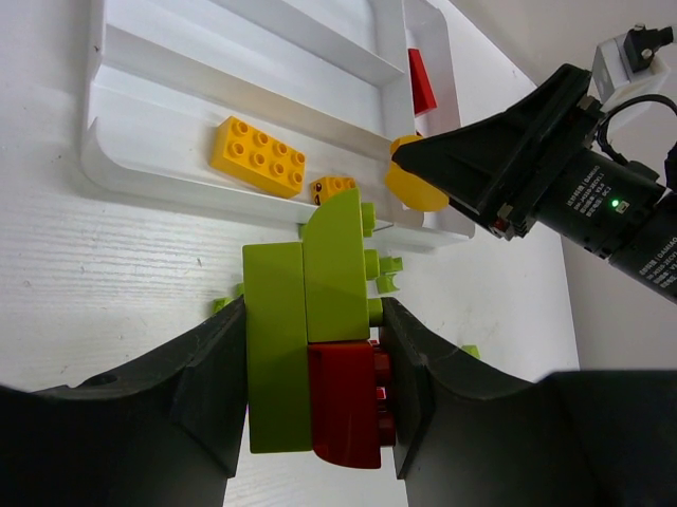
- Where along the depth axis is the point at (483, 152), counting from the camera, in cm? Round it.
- 27 cm
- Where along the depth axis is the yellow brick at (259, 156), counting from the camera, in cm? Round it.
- 28 cm
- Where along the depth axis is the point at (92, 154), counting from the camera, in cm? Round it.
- 21 cm
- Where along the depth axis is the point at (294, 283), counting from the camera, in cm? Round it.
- 13 cm
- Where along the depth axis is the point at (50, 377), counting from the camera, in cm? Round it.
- 20 cm
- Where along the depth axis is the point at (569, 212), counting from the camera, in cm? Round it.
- 26 cm
